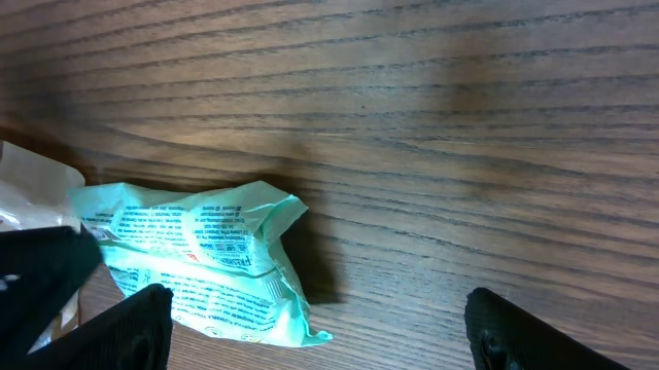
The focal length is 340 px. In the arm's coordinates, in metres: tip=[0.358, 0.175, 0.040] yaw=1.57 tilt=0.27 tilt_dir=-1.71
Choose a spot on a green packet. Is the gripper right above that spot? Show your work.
Green packet: pixel (191, 242)
Spot straight below the gripper: (357, 225)
Offset right in the image ~ -0.061 m
Offset up in the image ~ -0.003 m
Image right, in the arm's axes = (cos(yaw), sin(yaw)) = (cos(1.57), sin(1.57)) = (0.001, 1.000)
Image up, in the arm's axes = (-sin(yaw), cos(yaw)) = (-1.000, 0.001)
Move = offset right * image right + offset up * image up = -0.061 * (0.001, 1.000) + (-0.003) * (-1.000, 0.001) = (0.003, -0.061) m
Target = tip + move = (0.358, 0.175) + (0.003, -0.061) = (0.361, 0.114) m
Length of the move = sqrt(0.003**2 + (-0.061)**2) = 0.061 m
Lined up (within 0.02 m)? 0.061 >= 0.02, so no
